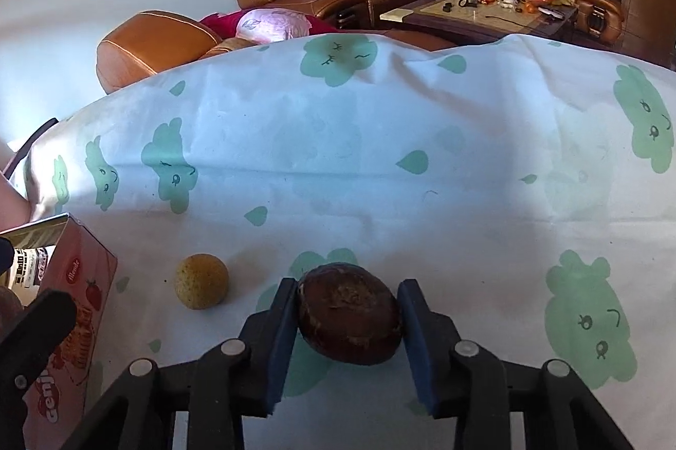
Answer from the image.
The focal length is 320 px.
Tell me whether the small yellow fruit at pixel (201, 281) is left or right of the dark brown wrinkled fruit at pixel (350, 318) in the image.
left

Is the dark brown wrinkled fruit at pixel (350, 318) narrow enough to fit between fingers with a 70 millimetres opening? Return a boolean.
true

